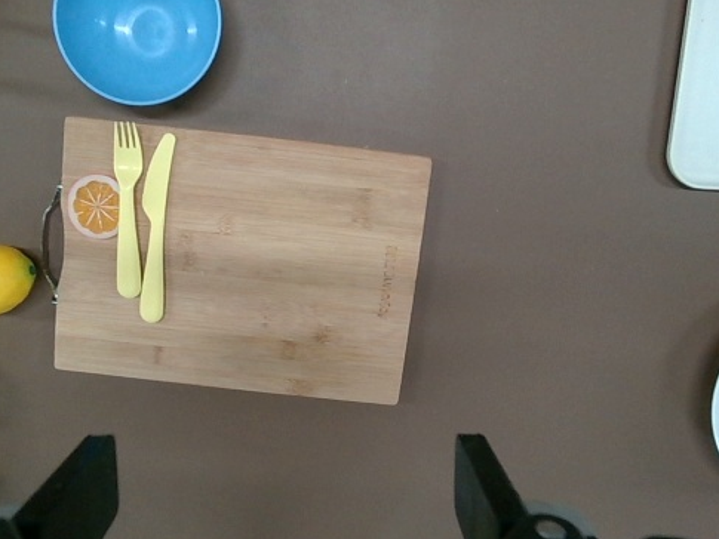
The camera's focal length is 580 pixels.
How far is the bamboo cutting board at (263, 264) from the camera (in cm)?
53.1
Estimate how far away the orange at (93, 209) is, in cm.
52.4
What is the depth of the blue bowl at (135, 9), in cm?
46.9
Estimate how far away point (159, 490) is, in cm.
57.2
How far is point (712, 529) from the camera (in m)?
0.585
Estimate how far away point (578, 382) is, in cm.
56.1
